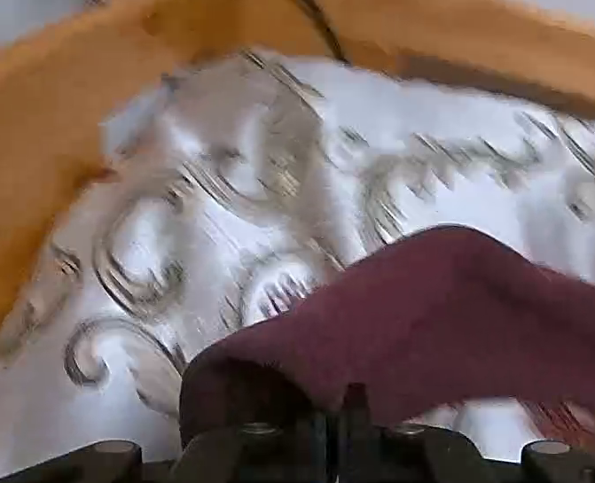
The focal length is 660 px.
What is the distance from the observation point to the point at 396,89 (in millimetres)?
371

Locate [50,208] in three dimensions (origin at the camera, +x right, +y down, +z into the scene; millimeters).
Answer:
(-119, -16, 302)

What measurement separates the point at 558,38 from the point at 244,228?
0.938 feet

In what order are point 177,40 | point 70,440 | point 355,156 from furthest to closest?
point 177,40, point 355,156, point 70,440

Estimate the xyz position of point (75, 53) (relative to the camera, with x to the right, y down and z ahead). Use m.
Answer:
(-0.104, -0.087, 0.289)

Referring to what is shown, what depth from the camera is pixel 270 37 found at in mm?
474

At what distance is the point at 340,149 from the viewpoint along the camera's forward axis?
31.9 cm

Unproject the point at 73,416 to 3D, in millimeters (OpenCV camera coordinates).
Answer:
(-80, 62, 220)

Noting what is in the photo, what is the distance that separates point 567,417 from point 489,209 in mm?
108

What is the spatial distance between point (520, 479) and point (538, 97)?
1.383 feet

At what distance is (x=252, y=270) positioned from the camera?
0.919 feet

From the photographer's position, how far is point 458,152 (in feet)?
1.108

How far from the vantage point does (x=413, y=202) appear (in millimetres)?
307

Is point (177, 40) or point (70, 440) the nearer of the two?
point (70, 440)

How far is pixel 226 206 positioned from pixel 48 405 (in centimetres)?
12.4

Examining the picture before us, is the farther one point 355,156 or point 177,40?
point 177,40

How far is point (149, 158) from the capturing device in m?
0.324

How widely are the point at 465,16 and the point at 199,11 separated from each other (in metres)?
0.192

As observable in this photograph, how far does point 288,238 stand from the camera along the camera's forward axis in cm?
29.4

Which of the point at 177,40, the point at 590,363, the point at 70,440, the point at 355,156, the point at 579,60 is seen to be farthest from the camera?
the point at 579,60

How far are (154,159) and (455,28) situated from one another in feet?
0.829

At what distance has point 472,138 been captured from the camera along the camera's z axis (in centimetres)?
34.7
